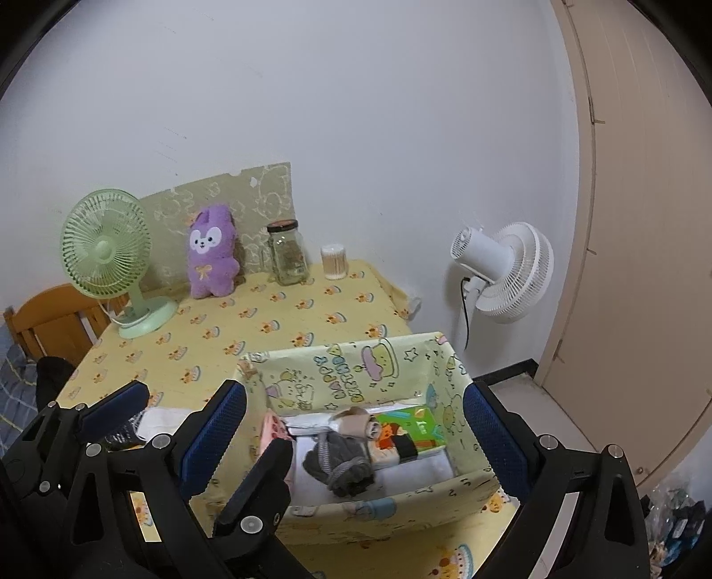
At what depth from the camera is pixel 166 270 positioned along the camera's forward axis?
0.640m

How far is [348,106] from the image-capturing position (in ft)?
1.791

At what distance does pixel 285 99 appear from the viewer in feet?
1.667

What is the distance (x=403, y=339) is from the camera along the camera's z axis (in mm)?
251

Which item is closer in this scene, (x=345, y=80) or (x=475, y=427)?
(x=475, y=427)

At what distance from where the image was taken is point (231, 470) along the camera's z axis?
161 millimetres

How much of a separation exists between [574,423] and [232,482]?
1397mm

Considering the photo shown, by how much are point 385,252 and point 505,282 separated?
1.103ft

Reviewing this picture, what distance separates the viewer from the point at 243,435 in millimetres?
193

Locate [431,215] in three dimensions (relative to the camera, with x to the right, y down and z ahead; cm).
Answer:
(22.0, -25.6, 72.5)

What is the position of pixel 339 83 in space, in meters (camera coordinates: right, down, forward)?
(-0.036, -0.550, 0.511)

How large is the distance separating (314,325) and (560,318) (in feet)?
3.588

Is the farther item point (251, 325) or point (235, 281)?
point (235, 281)

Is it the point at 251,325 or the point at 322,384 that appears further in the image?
the point at 251,325

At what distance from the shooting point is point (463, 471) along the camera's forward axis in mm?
185

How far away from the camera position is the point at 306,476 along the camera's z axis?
0.218 m

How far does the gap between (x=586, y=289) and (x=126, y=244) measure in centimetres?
140.5

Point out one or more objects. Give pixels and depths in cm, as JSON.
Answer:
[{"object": "grey rolled socks", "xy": [341, 466], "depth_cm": 19.5}, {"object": "jar", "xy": [288, 256], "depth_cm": 58.6}, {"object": "bench", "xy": [285, 321], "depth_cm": 47.9}, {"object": "purple toy", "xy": [210, 258], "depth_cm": 55.9}, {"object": "fabric storage box", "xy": [356, 356], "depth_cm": 24.9}]
